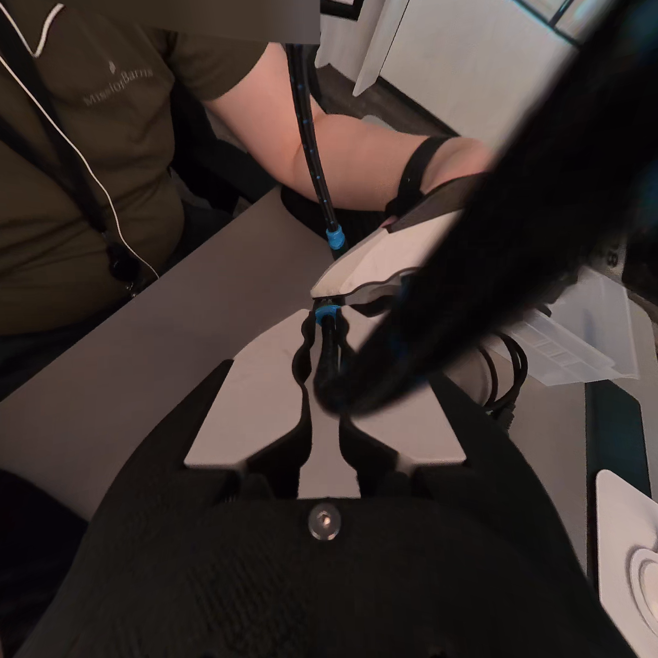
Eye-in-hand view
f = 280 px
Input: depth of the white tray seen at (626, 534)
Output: 34.7cm
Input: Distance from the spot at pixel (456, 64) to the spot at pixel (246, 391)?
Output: 291.8cm
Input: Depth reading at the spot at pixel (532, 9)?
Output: 173.5cm
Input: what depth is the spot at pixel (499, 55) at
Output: 189.6cm
